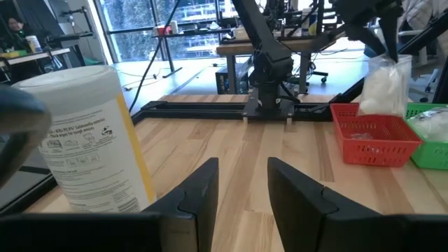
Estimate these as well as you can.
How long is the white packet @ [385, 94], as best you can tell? 86 mm
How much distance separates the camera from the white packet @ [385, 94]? 335 mm
